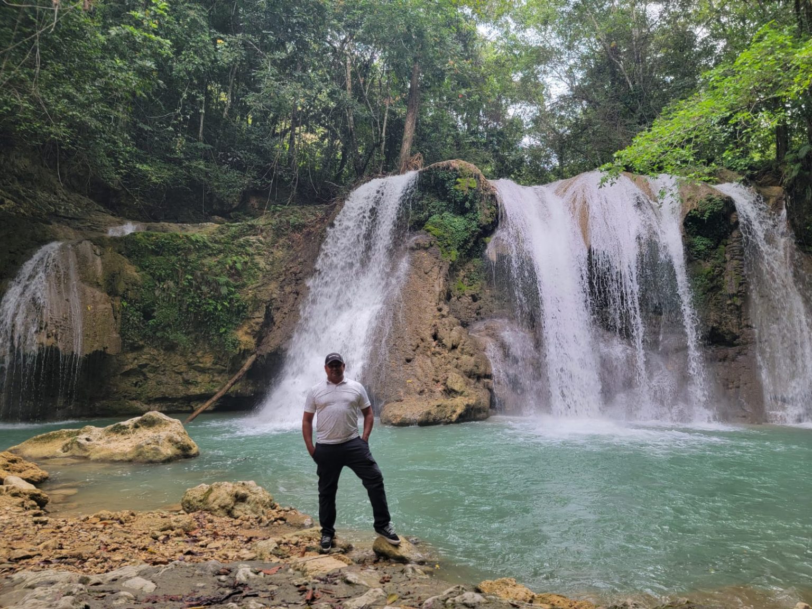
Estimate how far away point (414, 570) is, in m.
3.33
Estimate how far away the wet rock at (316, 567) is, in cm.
326.0
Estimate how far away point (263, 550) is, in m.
3.65
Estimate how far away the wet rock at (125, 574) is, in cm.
290.6
